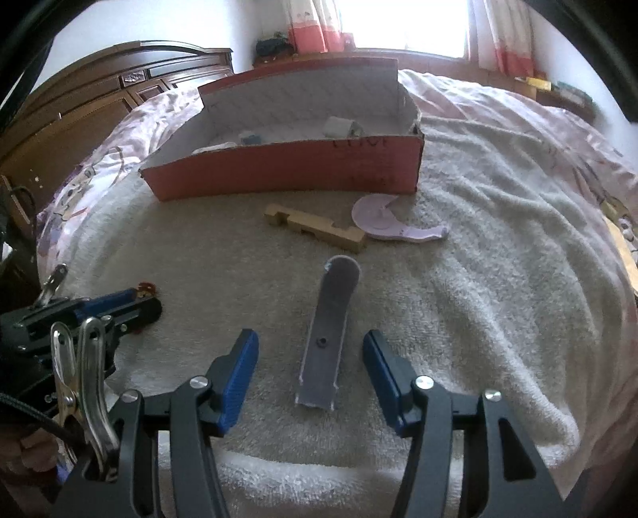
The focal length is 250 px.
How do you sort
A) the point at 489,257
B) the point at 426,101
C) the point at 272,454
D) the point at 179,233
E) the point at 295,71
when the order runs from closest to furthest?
the point at 272,454
the point at 489,257
the point at 179,233
the point at 295,71
the point at 426,101

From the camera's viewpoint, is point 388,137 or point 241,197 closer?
point 388,137

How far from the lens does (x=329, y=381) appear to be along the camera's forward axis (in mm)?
107

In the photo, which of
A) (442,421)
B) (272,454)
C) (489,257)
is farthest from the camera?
(489,257)

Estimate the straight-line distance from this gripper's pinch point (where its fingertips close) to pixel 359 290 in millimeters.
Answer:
39

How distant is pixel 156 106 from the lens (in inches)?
20.30

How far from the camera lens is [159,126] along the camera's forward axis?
510 millimetres

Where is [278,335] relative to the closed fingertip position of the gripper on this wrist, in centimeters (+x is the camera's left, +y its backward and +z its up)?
(1.7, -0.1, 0.2)

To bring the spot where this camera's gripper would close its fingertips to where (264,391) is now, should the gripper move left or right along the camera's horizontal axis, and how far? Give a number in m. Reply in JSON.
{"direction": "left", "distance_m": 0.024}

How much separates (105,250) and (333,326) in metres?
0.264

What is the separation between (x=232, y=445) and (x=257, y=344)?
5.8 cm

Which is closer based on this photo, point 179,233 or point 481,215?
point 481,215

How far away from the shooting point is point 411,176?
16.3 cm

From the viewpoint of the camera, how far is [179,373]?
125 mm

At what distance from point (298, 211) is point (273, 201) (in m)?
0.040

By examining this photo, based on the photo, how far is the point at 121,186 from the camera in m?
0.293

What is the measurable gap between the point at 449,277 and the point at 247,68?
99.49 inches

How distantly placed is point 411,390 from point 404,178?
0.151 m

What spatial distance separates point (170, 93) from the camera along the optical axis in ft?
1.828

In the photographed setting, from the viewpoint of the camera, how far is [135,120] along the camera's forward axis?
0.473 metres

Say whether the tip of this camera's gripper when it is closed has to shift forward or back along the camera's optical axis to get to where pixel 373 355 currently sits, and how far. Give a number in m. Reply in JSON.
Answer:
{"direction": "back", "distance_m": 0.032}

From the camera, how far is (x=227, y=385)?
0.251 ft

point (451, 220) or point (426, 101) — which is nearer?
point (451, 220)

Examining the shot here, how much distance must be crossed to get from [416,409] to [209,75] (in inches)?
76.51

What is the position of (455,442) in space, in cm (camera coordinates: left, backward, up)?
(-7.2, -8.1, -8.3)

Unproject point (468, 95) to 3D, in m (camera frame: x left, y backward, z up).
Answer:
(-0.308, -0.298, 0.342)

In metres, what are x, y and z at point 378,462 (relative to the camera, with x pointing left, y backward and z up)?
(-0.033, -0.085, -0.088)
